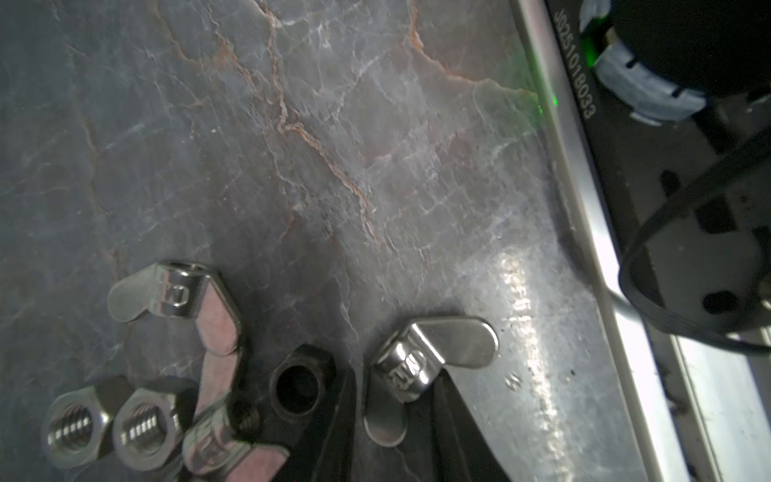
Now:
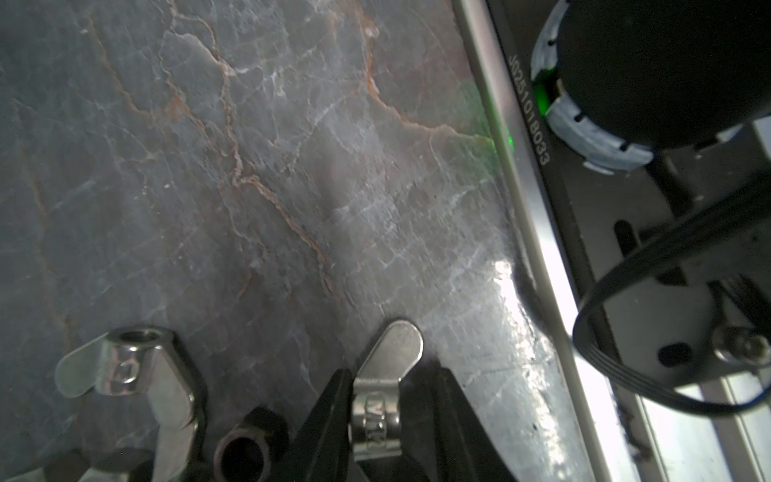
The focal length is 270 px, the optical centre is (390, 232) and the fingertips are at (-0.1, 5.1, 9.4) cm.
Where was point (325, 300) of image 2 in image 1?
[366, 243]
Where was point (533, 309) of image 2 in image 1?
[573, 258]
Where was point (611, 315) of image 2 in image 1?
[655, 262]
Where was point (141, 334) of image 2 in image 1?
[189, 266]
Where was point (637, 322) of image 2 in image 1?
[681, 270]
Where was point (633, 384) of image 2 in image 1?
[677, 327]
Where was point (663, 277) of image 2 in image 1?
[710, 225]
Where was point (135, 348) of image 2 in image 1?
[186, 273]
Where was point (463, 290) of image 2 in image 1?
[503, 238]
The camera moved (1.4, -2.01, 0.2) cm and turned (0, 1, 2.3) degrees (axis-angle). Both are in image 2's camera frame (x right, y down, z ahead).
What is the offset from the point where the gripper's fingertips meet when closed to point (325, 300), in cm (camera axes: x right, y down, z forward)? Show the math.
Same point in image 1: (366, 243)
Lens distortion: small
Corrected for the turn = (366, 243) rotated by (0, -1, -2.3) degrees = (362, 244)
Disparity in y = 244 - 300 = -56 px
Pixels from centre = 244 - 232 = 12 px
Depth = (focal length * move down - pixels from centre * move ahead) / disparity = (270 * (-2.01) - 12 * 0.2) / (-56) = (-542.7 - 2.4) / (-56) = -545.1 / (-56) = 9.7 cm
Right of the camera: about -2.4 cm
Down from the camera: about 2.3 cm
Offset = (right, down, depth) - fingertips = (-2.4, 2.3, 9.7) - (-0.1, 5.1, 9.4) = (-2.3, -2.8, 0.3) cm
Between the fingers? no
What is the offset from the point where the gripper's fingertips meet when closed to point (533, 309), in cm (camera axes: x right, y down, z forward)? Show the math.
Same point in image 1: (573, 258)
Lens distortion: small
Corrected for the turn = (573, 258) rotated by (0, -1, -2.3) degrees = (567, 251)
Disparity in y = 251 - 309 = -58 px
Pixels from centre = 251 - 232 = 19 px
Depth = (focal length * move down - pixels from centre * move ahead) / disparity = (270 * (-2.01) - 19 * 0.2) / (-58) = (-542.7 - 3.8) / (-58) = -546.5 / (-58) = 9.4 cm
Right of the camera: about 5.0 cm
Down from the camera: about 2.5 cm
Offset = (right, down, depth) - fingertips = (5.0, 2.5, 9.4) - (-0.1, 5.1, 9.4) = (5.1, -2.6, 0.0) cm
Between the fingers? no
